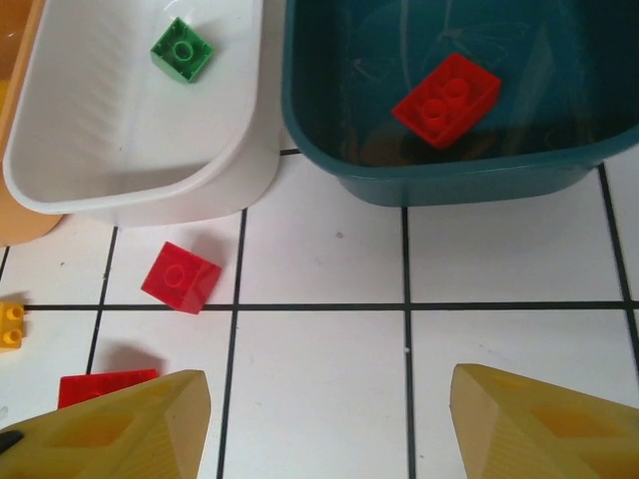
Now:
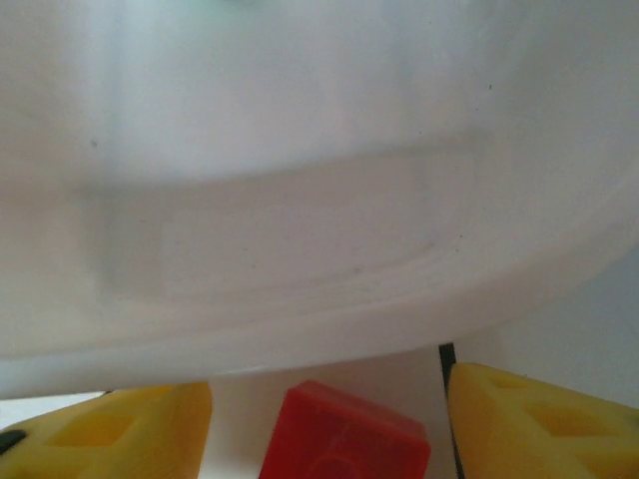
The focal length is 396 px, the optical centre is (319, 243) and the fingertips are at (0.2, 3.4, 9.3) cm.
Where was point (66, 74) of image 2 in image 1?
[114, 116]
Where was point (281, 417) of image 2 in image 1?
[161, 252]
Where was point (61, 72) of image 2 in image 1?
[113, 113]
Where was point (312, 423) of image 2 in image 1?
[171, 255]
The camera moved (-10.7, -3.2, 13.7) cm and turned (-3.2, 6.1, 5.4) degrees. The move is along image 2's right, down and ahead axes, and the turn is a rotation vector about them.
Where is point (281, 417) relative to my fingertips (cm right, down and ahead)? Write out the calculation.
Same point in image 1: (161, 252)
Lens distortion: small
Without the rotation = (161, 252) rotated by (3.2, -6.1, -5.4) degrees = (111, 247)
Shift in x = 111 - 281 = -170 px
Pixels from centre = 111 - 319 = -208 px
Depth = (focal length × move right - pixels from centre × move ahead) / shift = (396 × (-10.7) - (-208) × 13.7) / (-170) = (-4237.2 - (-2849.6)) / (-170) = -1387.6 / (-170) = 8.2 cm
Right of the camera = (x - centre x) × depth / focal length = (281 - 319) × 8.2 / 396 = -0.8 cm
Down from the camera = (y - centre y) × depth / focal length = (417 - 243) × 8.2 / 396 = 3.6 cm
Offset = (right, down, depth) - fingertips = (-0.8, 3.6, 8.2) - (0.2, 3.4, 9.3) = (-1.0, 0.2, -1.1) cm
If I closed now, would that point be between the fingertips? yes
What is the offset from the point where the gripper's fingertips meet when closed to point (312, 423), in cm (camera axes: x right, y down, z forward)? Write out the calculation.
Same point in image 1: (171, 255)
Lens distortion: small
Without the rotation = (171, 255) rotated by (3.2, -6.1, -5.4) degrees = (122, 249)
Shift in x = 122 - 312 = -190 px
Pixels from centre = 122 - 319 = -197 px
Depth = (focal length × move right - pixels from centre × move ahead) / shift = (396 × (-10.7) - (-197) × 13.7) / (-190) = (-4237.2 - (-2698.9)) / (-190) = -1538.3 / (-190) = 8.1 cm
Right of the camera = (x - centre x) × depth / focal length = (312 - 319) × 8.1 / 396 = -0.1 cm
Down from the camera = (y - centre y) × depth / focal length = (423 - 243) × 8.1 / 396 = 3.7 cm
Offset = (right, down, depth) - fingertips = (-0.1, 3.7, 8.1) - (0.2, 3.4, 9.3) = (-0.3, 0.3, -1.2) cm
If I closed now, would that point be between the fingertips? yes
